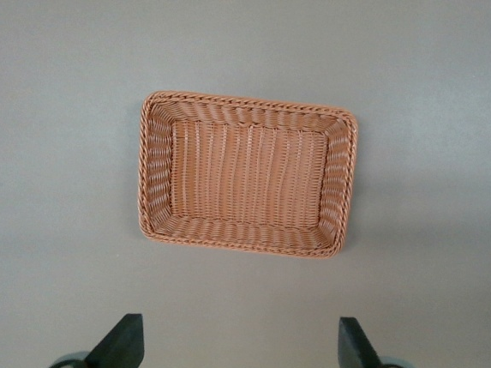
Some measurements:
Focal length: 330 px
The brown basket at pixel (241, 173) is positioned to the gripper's left.
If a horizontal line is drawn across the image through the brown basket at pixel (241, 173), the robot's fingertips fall below it.
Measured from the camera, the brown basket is 59.4 centimetres away.
